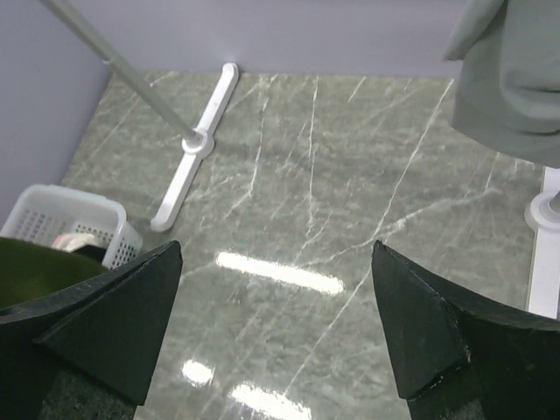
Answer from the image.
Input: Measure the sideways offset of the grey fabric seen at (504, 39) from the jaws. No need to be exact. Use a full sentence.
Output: Measured left/right from the fingertips, the grey fabric sits 16 cm right.
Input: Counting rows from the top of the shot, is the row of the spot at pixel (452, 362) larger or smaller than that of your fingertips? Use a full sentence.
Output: The row number is larger for the spot at pixel (452, 362).
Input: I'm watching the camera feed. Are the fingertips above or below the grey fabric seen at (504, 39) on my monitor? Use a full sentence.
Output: The fingertips appear below the grey fabric seen at (504, 39) in the frame.
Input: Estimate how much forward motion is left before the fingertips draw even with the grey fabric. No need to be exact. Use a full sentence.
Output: To be level with the grey fabric, the gripper must still advance 16 cm.
